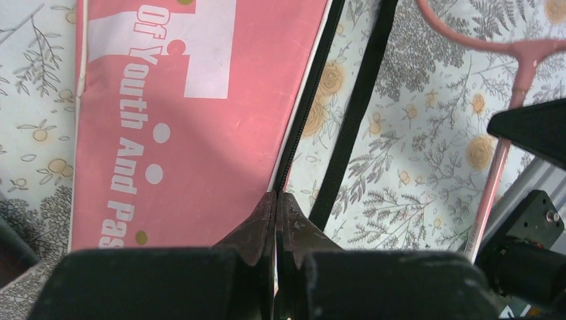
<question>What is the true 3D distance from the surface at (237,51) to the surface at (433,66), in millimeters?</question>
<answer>roughly 226 mm</answer>
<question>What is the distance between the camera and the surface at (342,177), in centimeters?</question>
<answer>roughly 27.5 cm</answer>
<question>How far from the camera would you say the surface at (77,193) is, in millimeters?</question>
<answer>roughly 178 mm</answer>
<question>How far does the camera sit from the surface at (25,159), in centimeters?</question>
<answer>roughly 20.1 cm</answer>
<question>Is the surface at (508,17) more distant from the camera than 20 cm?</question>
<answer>yes</answer>
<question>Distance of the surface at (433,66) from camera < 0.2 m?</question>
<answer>no</answer>
